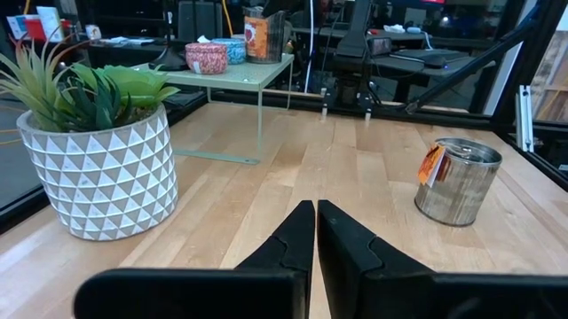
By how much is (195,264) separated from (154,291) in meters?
0.265

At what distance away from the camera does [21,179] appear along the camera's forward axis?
0.380 metres

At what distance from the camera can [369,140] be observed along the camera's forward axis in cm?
57.8

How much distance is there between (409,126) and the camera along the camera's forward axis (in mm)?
665

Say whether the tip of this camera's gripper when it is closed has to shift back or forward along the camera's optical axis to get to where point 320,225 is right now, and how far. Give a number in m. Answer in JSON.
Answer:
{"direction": "back", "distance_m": 0.020}

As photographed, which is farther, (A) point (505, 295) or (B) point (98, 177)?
(B) point (98, 177)

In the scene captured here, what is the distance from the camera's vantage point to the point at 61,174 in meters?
0.257

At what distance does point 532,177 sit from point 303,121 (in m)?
0.429

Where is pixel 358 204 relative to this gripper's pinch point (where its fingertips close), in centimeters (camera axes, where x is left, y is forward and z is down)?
(-8.5, 27.2, 3.6)

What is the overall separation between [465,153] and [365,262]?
34.6 centimetres

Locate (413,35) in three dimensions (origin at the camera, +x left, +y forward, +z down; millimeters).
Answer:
(-626, 1410, -629)

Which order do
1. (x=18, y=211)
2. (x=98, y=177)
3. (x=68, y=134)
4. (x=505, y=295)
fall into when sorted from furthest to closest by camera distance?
(x=18, y=211) > (x=98, y=177) > (x=68, y=134) > (x=505, y=295)

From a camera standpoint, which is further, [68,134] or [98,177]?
[98,177]

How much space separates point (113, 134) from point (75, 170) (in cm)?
4.7

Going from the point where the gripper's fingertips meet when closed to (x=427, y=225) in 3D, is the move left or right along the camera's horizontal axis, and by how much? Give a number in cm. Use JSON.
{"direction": "right", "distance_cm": 16.2}

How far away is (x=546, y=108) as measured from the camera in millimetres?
2227

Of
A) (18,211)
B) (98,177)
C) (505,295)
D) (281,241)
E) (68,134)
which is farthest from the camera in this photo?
(18,211)

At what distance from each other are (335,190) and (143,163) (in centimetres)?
25.0

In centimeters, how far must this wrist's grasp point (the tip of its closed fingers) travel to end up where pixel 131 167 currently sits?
23.3

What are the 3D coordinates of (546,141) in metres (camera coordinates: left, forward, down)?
(-0.599, 0.656, -0.050)

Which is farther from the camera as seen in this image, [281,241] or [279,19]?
[279,19]

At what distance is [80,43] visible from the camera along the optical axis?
1961mm

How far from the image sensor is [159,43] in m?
2.066

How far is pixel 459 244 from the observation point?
0.322 metres

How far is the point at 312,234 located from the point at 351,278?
0.015 m

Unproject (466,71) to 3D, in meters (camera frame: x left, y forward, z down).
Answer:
(-0.401, 0.635, -0.205)

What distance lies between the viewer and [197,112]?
0.677 metres
